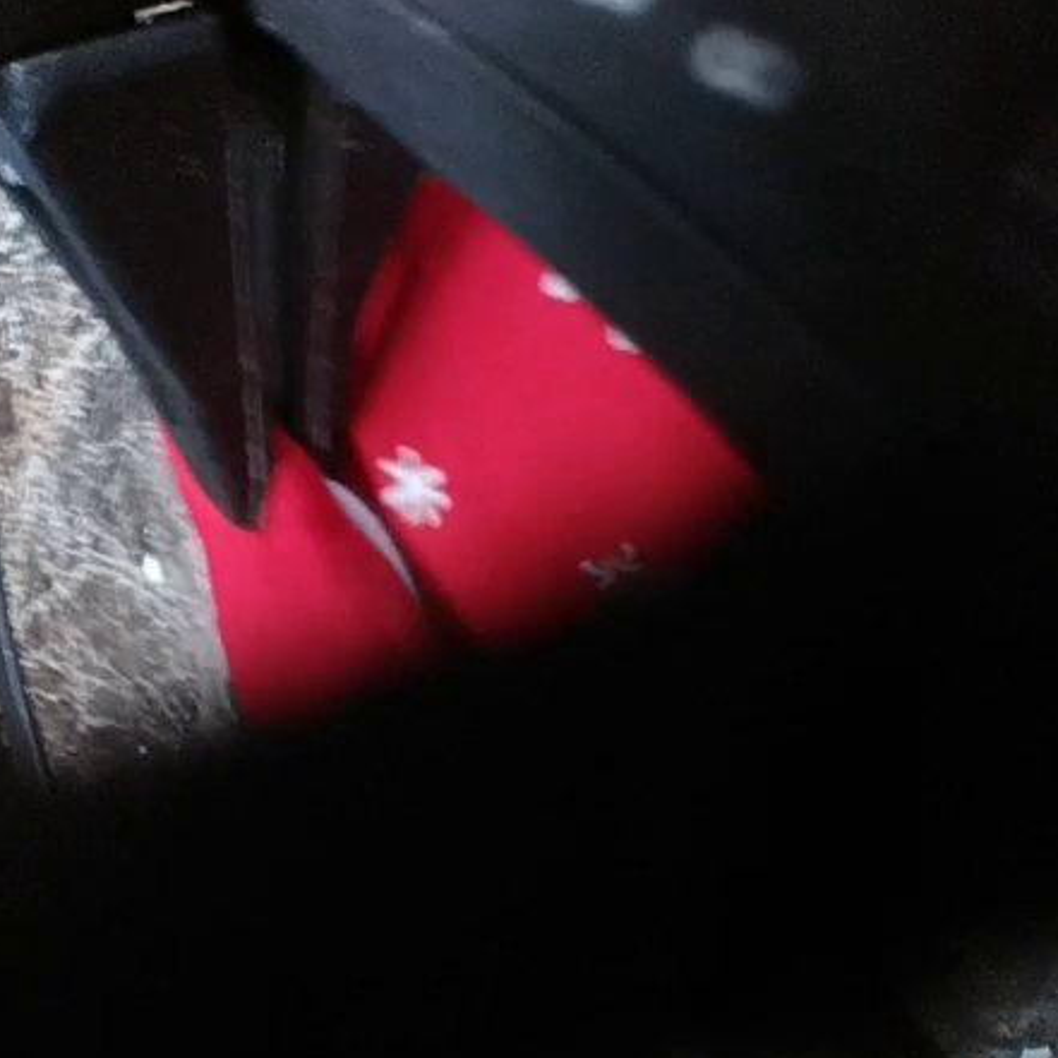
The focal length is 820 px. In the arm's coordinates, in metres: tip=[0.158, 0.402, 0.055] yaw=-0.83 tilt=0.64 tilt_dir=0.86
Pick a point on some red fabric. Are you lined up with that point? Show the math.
Red fabric: pixel (536, 469)
Going straight down, the gripper lands at: (628, 757)
Error right in the image ≈ -0.013 m
Error up in the image ≈ 0.043 m
Image right, in the arm's axes = (cos(yaw), sin(yaw)) = (cos(-0.83), sin(-0.83)) = (0.675, -0.738)
Image up, in the arm's axes = (-sin(yaw), cos(yaw)) = (0.738, 0.675)
Move = error right × image right + error up × image up = -0.013 × (0.675, -0.738) + 0.043 × (0.738, 0.675) = (0.023, 0.039) m
Goal = tip + move = (0.158, 0.402) + (0.023, 0.039) = (0.181, 0.441) m
Distance to move = √(0.023² + 0.039²) = 0.045 m
Lined up (within 0.02 m)? 0.045 ≥ 0.02, so no
